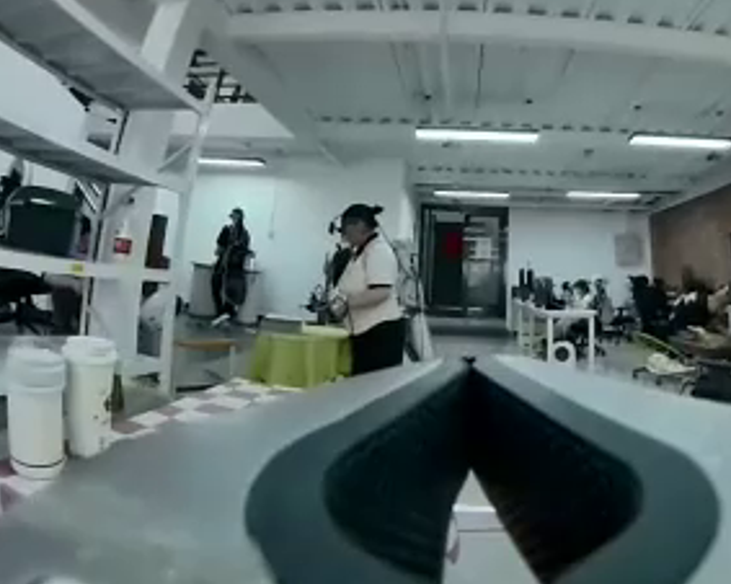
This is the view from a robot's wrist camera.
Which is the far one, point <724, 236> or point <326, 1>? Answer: Point <724, 236>.
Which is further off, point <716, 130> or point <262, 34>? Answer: Point <716, 130>.
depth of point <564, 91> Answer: Approximately 2.85 m.
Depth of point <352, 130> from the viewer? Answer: Approximately 4.22 m.
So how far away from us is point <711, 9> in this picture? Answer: Approximately 1.38 m.
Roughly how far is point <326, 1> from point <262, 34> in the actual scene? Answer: Approximately 0.53 m.
